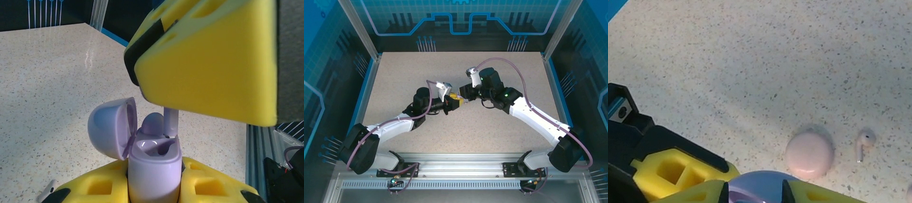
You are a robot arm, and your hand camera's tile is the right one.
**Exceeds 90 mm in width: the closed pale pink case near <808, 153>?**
Nope

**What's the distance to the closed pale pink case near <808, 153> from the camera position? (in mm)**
325 mm

